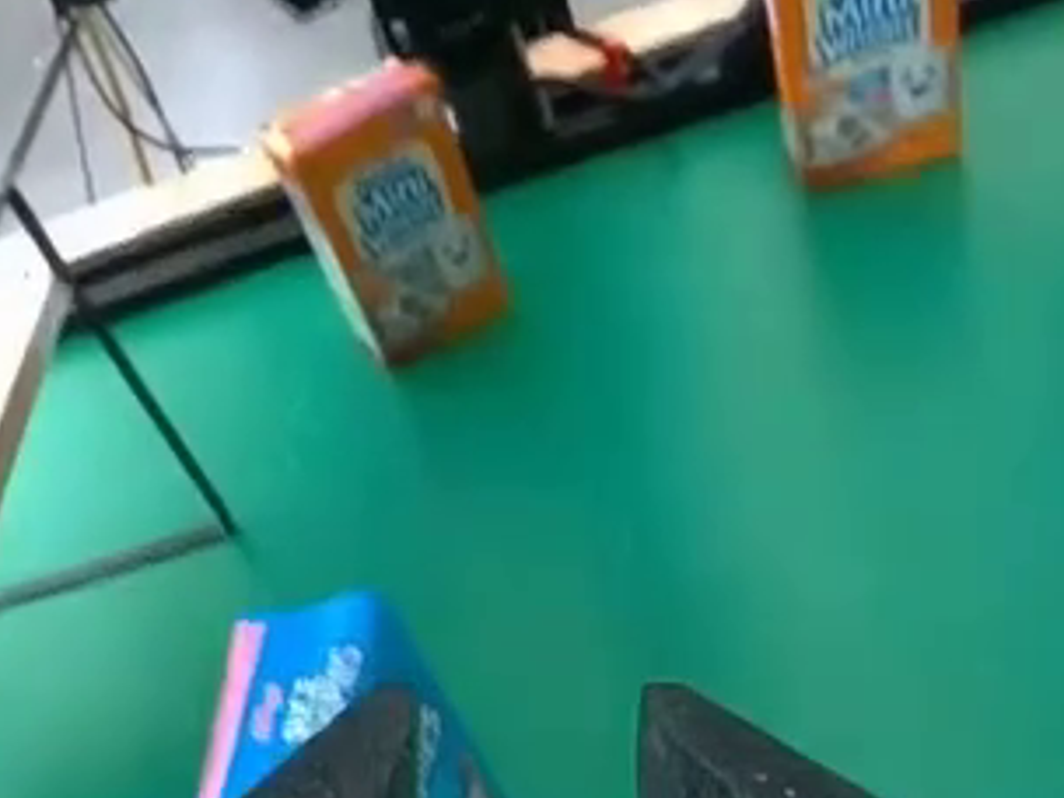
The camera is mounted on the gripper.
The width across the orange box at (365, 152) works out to 3.0 inches.
